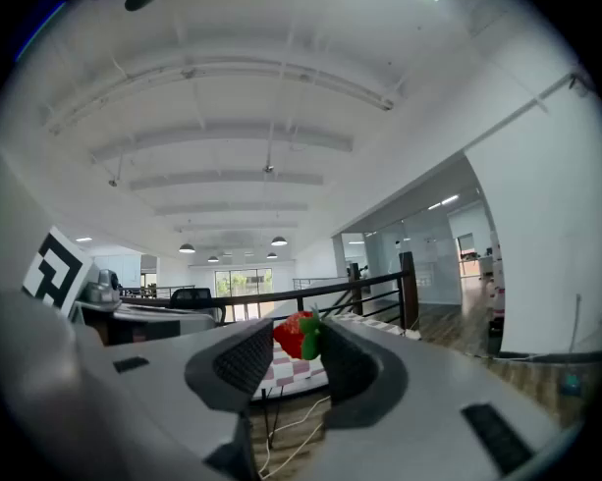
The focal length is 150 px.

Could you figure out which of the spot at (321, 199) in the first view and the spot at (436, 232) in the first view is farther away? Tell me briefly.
the spot at (321, 199) in the first view

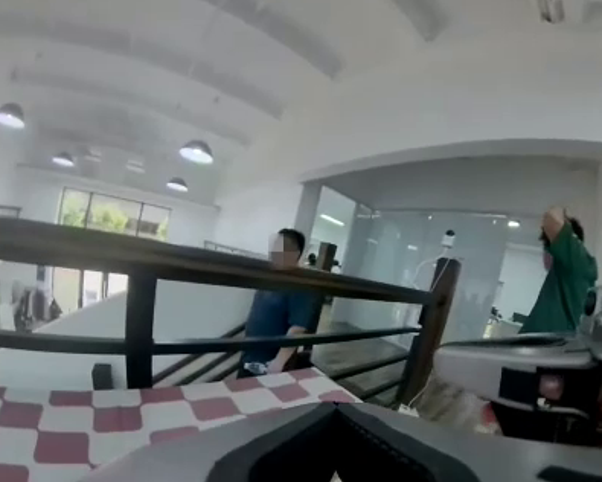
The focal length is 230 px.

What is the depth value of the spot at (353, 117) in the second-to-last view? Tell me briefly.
Roughly 7.0 feet from the viewpoint.

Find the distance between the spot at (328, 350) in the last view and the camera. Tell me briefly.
Roughly 8.9 feet from the viewpoint.

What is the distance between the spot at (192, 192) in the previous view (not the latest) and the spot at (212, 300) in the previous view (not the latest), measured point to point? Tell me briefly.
Straight line: 12.6 feet.

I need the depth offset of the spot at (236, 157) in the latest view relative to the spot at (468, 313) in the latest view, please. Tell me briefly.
Roughly 10.1 feet.

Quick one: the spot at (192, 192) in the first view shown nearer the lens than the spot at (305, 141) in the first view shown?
No

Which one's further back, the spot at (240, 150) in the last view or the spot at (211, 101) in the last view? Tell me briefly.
That would be the spot at (240, 150) in the last view.

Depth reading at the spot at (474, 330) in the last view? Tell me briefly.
It's roughly 8.2 feet from the lens.

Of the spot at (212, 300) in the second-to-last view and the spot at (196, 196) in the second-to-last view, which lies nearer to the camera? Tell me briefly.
It looks like the spot at (212, 300) in the second-to-last view is nearer.

